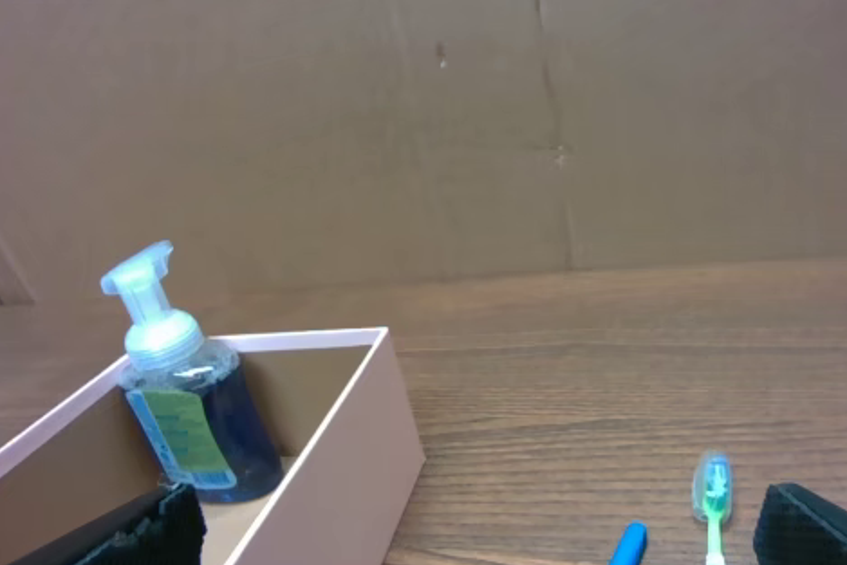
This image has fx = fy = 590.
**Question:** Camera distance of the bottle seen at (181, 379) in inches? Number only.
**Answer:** 13.9

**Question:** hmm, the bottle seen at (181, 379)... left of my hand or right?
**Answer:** left

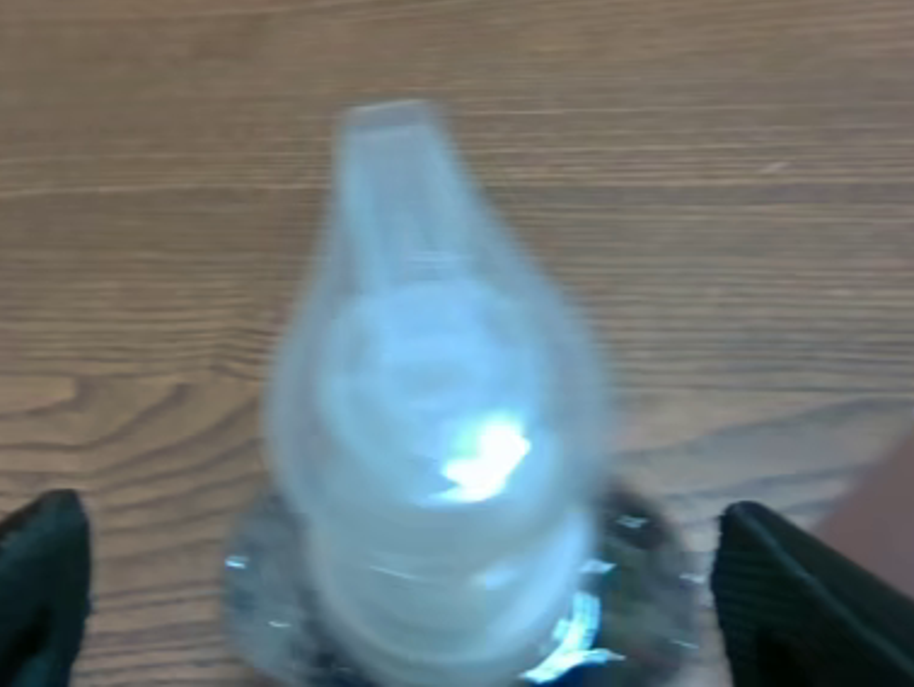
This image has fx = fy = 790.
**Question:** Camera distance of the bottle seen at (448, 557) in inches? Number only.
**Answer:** 3.4

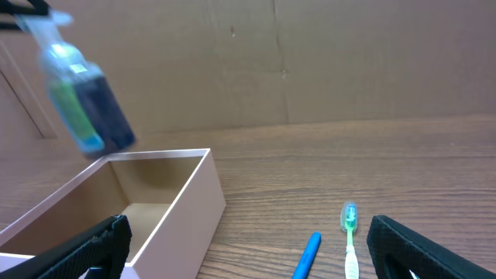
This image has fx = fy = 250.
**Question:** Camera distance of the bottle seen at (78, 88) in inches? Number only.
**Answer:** 10.6

